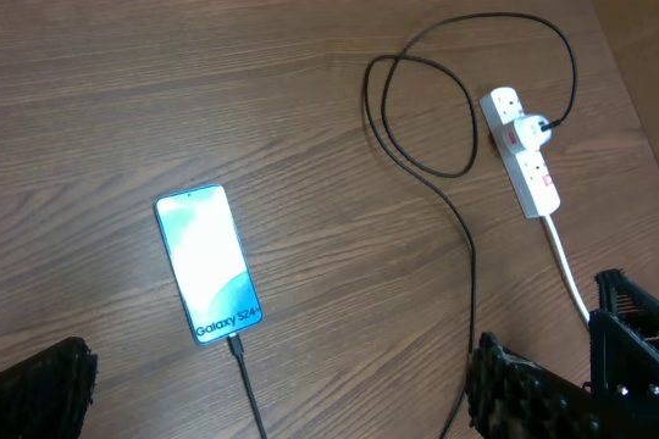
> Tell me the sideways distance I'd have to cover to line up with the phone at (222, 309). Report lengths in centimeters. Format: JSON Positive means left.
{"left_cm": 6.8}
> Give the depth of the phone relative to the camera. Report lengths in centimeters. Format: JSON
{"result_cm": 41.4}
